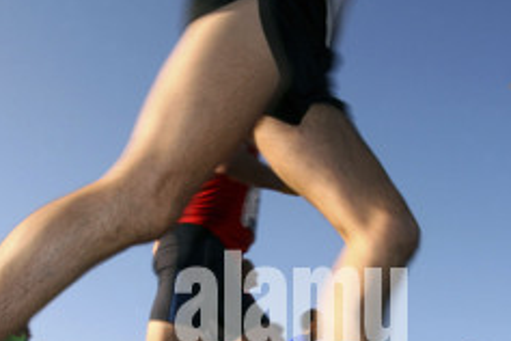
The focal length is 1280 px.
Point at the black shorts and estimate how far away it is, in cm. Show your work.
Location: (188, 296)
Endpoints: (164, 236), (236, 339)
Size in pixels = sqrt((236 - 164)**2 + (339 - 236)**2) = 126 px
Real size ~ 29.2 cm
Distance from the camera = focal length * real size / size in pixels = 1280 * 29.2 / 126 = 296.6 cm
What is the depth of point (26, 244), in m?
1.586
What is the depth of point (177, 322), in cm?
283.1
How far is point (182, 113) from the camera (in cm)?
164.4
